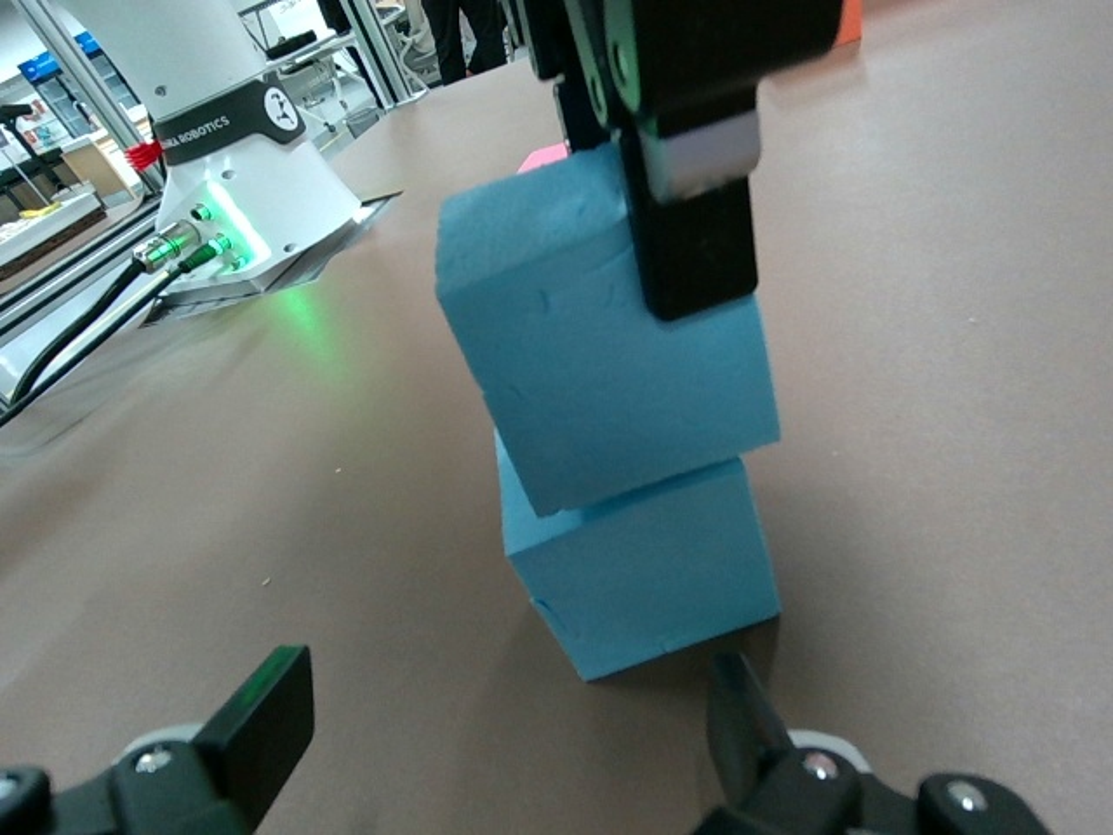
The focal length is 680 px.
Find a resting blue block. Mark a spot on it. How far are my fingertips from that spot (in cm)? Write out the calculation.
Where the fingertips would meet: at (516, 665), depth ≈ 16.4 cm
Resting blue block: at (613, 400), depth ≈ 14.3 cm
Forward = object depth − fingertip depth = 14.3 − 16.4 = -2.1 cm
Right of the fingertips ≈ 2.2 cm
Down from the fingertips ≈ -6.4 cm
Distance = √(forward² + right² + down²) = √((-2.1)² + 2.2² + (-6.4)²) = 7.1 cm
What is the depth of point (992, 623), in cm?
17.5
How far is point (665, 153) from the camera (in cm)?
10.1
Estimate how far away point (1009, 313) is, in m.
0.26
